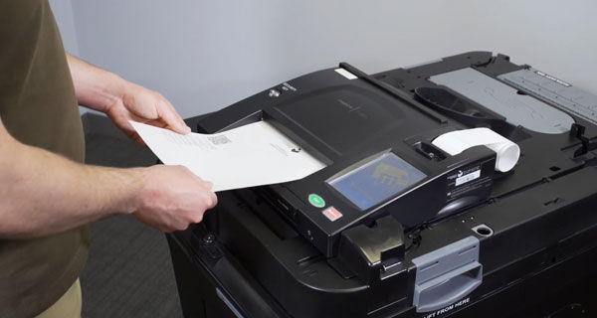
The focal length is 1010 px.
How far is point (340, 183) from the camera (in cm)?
129.0
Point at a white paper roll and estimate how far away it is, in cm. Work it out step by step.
Pixel: (479, 139)
Opposite edges: (435, 138), (519, 154)
Apparent size = √((519 - 435)² + (154 - 138)²) = 86 px
Real size ≈ 11.5 cm
Distance from the camera = focal length · real size / apparent size = 1010 · 11.5 / 86 = 135.1 cm
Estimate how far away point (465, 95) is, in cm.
158.2
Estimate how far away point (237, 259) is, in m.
1.354
